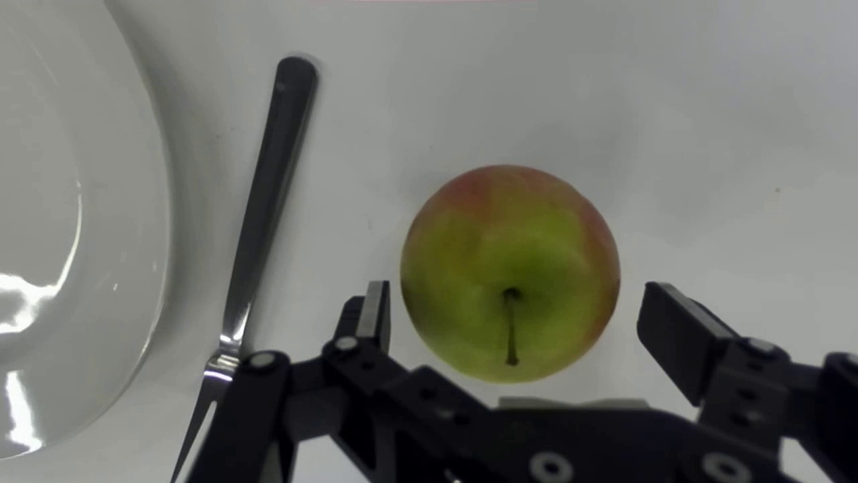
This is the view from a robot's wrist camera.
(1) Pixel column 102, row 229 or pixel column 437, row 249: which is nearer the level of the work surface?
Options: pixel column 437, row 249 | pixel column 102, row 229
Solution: pixel column 102, row 229
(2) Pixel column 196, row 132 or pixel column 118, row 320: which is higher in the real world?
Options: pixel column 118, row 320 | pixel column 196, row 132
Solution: pixel column 118, row 320
